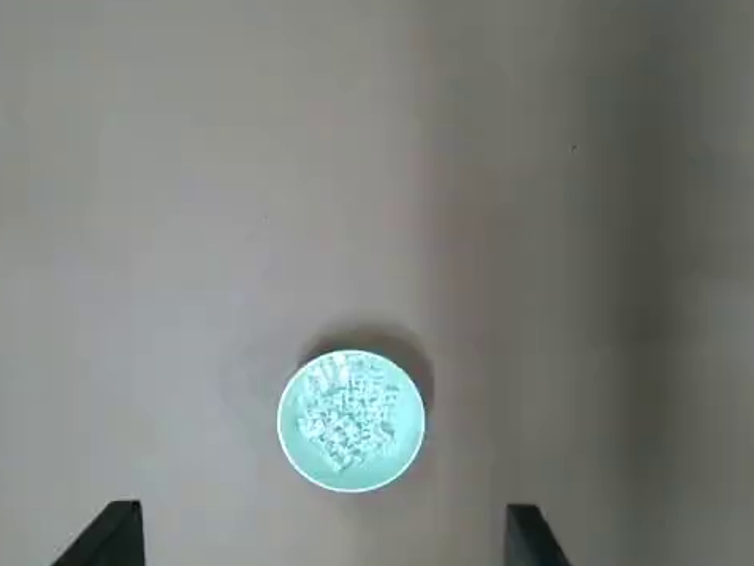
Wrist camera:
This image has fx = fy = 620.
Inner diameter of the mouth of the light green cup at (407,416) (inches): 5.1
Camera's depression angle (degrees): 85
